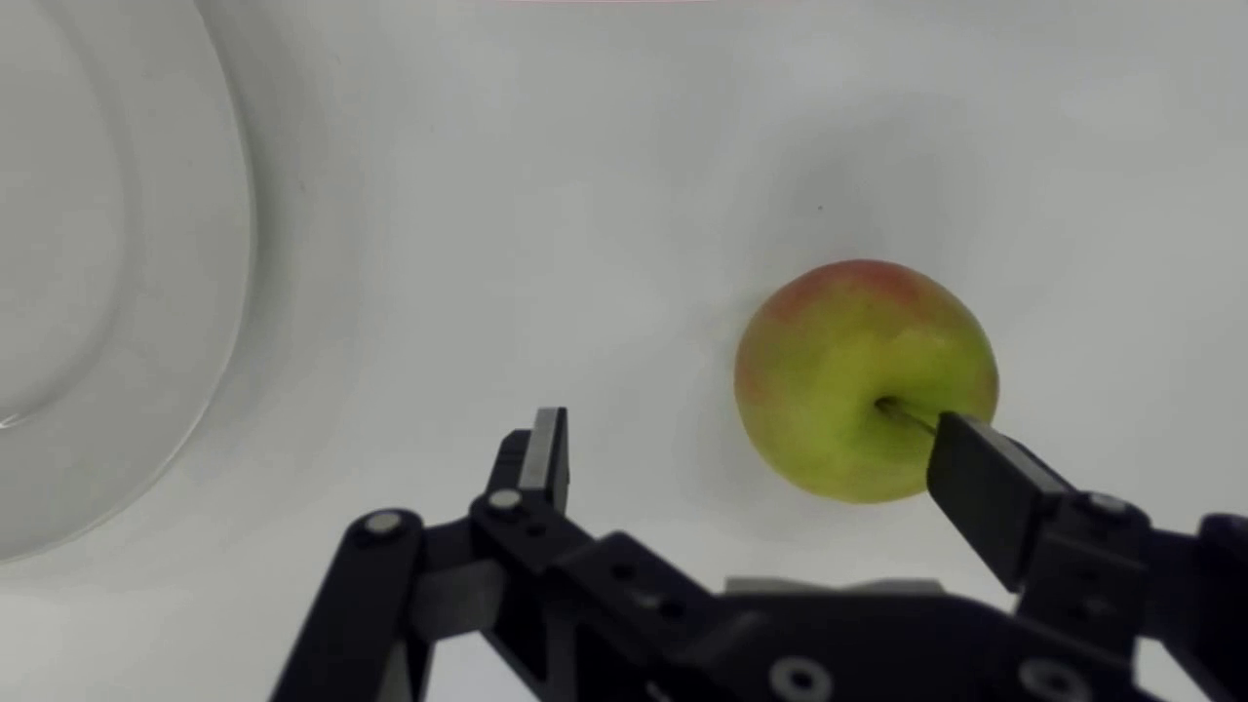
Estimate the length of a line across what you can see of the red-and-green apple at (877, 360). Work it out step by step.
Physical span: about 6.5 cm
Opposite edges: (774, 469), (946, 289)
Span in pixels = sqrt((946 - 774)^2 + (469 - 289)^2) = 249 px
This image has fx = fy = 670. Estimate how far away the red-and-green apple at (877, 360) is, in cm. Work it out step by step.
Depth = focal length * physical span / span in pixels = 670 * 6.5 / 249 = 17.5 cm
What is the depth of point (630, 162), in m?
0.214
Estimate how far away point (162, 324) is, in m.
0.207
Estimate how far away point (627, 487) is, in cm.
24.7
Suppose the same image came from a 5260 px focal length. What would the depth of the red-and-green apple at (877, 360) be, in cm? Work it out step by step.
Depth = focal length * physical span / span in pixels = 5260 * 6.5 / 249 = 137.3 cm
